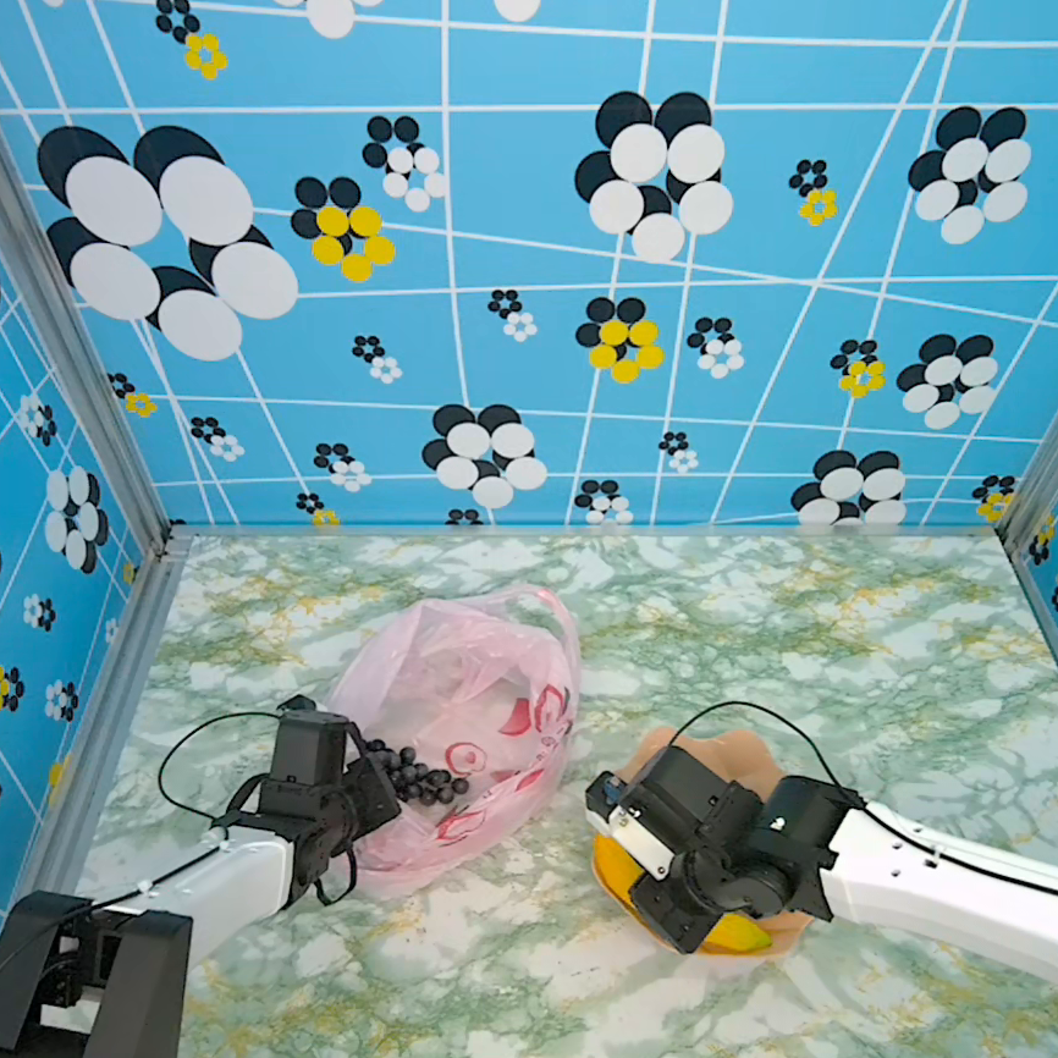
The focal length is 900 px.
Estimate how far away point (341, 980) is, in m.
0.856
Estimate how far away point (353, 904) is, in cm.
90.5
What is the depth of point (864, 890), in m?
0.539
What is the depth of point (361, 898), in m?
0.905
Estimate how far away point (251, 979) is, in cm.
85.5
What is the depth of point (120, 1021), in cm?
44.2
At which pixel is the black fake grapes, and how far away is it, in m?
(413, 781), 0.951 m
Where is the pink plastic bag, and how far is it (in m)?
(483, 685), 1.051 m
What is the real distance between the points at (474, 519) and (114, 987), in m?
0.884
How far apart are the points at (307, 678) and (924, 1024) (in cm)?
74.3
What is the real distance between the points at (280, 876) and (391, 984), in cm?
27.1
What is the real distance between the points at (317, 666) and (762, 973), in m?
0.601
